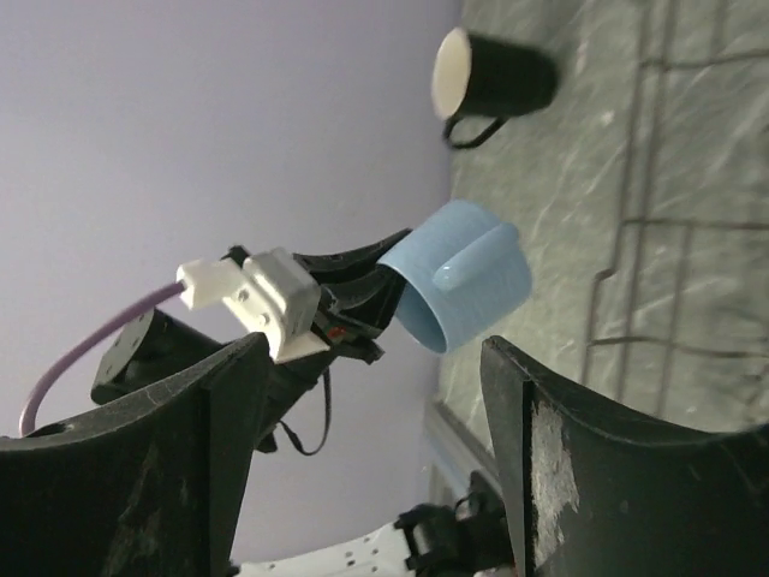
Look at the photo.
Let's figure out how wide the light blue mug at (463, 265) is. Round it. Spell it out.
Eleven centimetres.
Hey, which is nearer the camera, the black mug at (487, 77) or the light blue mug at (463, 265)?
The light blue mug.
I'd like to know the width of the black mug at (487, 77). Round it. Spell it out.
Twelve centimetres.
